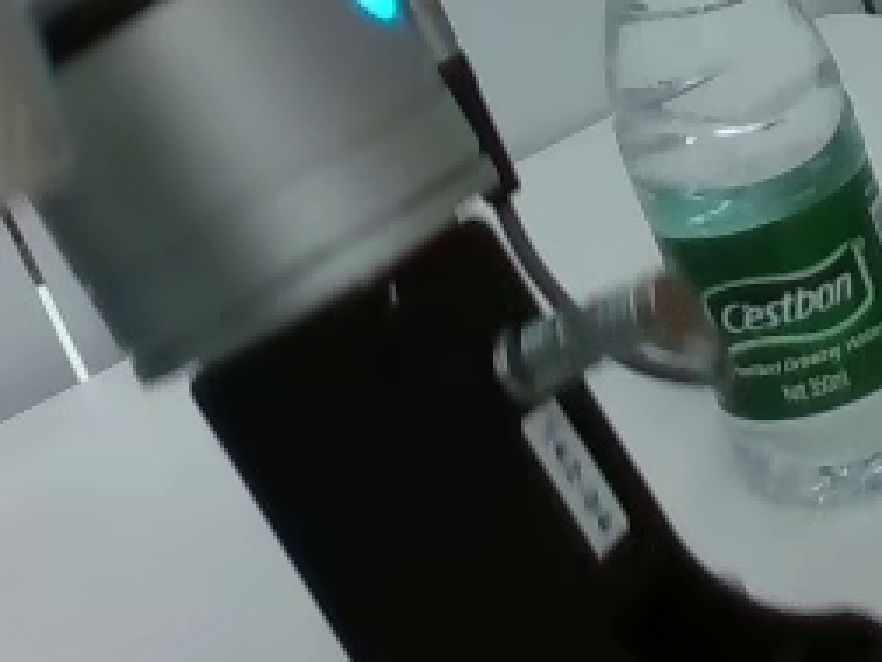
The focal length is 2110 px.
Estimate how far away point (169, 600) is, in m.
0.66
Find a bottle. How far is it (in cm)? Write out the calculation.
Location: (736, 131)
Edges: (643, 201), (854, 127)
Apparent span = sqrt((854 - 643)^2 + (201 - 127)^2) = 224 px
True span ≈ 5.7 cm
Depth = focal length * true span / apparent span = 2110 * 5.7 / 224 = 53.7 cm
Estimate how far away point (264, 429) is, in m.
0.29
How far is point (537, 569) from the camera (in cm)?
28.5
